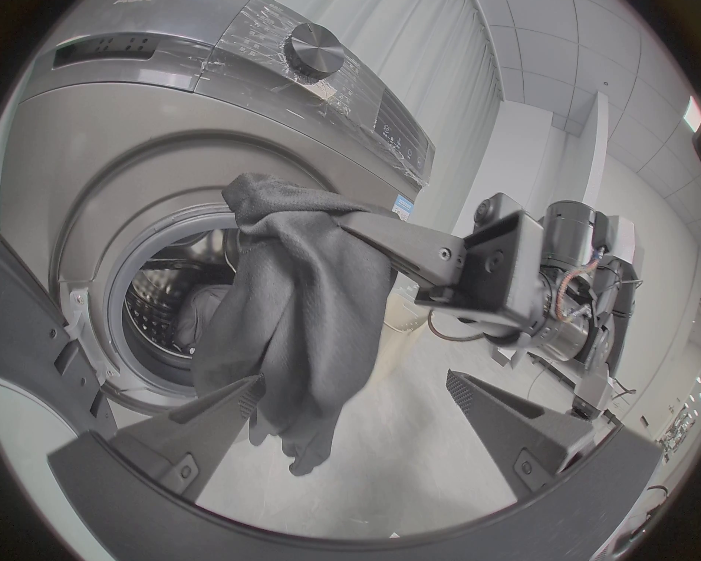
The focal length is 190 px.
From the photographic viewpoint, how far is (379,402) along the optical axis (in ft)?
2.405

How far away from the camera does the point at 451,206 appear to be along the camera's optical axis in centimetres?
186.1

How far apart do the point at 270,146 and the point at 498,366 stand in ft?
6.722

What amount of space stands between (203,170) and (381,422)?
867 millimetres

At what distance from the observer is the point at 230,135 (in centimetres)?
12.5

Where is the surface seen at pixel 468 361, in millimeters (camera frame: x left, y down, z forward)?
(-908, 627, 1271)

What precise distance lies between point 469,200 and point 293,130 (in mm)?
2564

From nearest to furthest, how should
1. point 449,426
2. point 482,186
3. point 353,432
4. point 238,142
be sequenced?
point 238,142
point 353,432
point 449,426
point 482,186

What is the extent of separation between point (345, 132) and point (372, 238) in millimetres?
168

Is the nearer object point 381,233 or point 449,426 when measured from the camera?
point 381,233

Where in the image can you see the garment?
[308, 292]

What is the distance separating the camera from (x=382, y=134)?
0.692 ft

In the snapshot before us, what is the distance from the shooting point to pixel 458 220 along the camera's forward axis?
7.065 feet

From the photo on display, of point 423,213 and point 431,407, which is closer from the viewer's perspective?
point 431,407

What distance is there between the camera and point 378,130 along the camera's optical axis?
205 mm

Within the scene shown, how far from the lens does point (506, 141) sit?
1.620 metres

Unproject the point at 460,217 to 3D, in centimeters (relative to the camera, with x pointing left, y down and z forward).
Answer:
(-137.3, -79.1, 213.5)

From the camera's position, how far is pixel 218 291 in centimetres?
38.8
